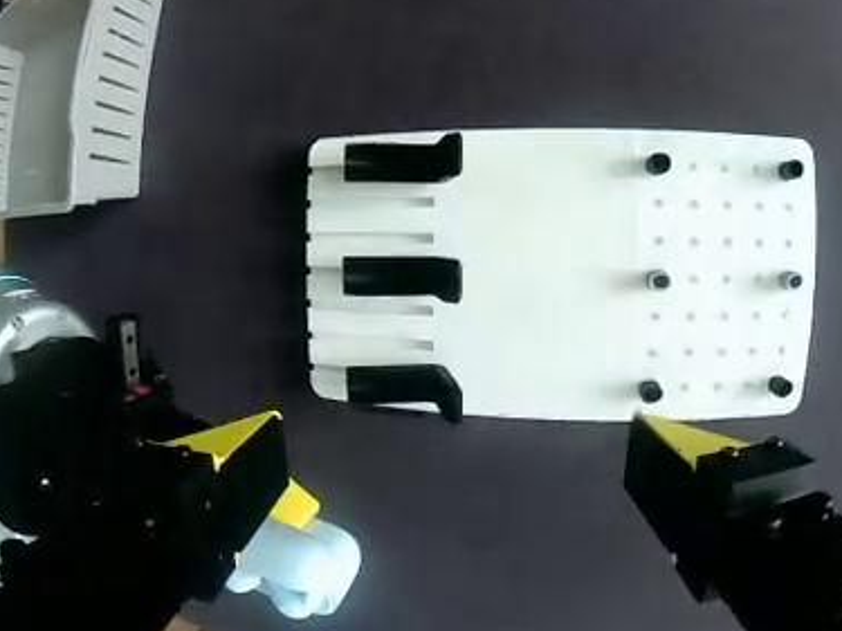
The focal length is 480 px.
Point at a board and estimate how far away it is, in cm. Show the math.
Position in the image: (555, 275)
Opposite edges: (561, 129), (561, 421)
Apparent size = 421 - 129 = 292 px
Physical size ~ 15.9 cm
Distance = focal length * physical size / apparent size = 480 * 15.9 / 292 = 26.1 cm
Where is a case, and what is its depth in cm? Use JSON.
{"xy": [301, 567], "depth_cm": 11.0}
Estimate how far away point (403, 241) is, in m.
0.262
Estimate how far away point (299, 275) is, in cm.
28.5
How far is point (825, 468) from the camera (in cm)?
22.2
